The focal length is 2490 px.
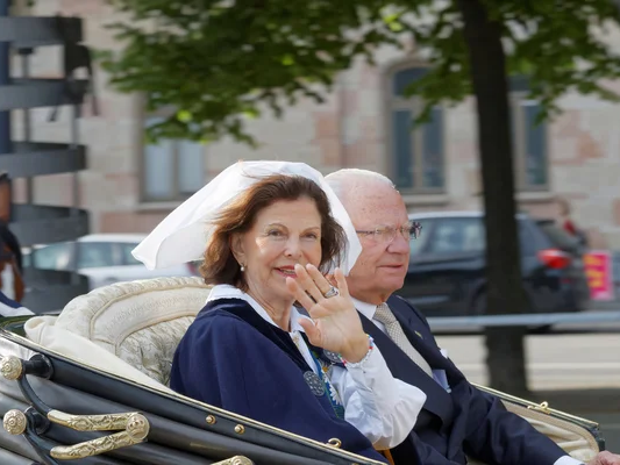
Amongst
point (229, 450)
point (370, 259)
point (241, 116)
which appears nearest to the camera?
point (229, 450)

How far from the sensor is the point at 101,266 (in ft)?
96.7

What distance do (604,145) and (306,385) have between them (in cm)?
3089

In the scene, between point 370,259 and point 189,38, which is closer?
point 370,259

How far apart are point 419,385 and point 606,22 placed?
10.2 meters

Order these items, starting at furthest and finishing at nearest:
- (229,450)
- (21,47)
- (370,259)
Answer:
(21,47) → (370,259) → (229,450)

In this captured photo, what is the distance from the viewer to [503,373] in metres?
17.1

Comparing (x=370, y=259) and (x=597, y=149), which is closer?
(x=370, y=259)

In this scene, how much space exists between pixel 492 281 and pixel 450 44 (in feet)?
5.44

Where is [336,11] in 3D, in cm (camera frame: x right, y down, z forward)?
(17, -141, 1587)

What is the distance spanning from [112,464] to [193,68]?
35.3 ft

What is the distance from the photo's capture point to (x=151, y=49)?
16.1 m

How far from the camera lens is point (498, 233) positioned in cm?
1660

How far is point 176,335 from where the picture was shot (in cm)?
646

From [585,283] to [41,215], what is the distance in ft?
57.3

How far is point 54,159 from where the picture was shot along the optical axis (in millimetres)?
11903

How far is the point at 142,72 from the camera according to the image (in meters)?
16.2

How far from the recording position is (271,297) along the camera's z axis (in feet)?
19.9

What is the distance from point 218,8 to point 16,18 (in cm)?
411

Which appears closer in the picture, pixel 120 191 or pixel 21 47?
pixel 21 47

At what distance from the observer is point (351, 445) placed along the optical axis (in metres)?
5.63

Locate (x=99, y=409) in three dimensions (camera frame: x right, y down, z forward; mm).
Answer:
(-454, 382, 5377)

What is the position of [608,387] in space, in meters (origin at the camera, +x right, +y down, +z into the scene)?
(2.38, 1.23, 19.81)
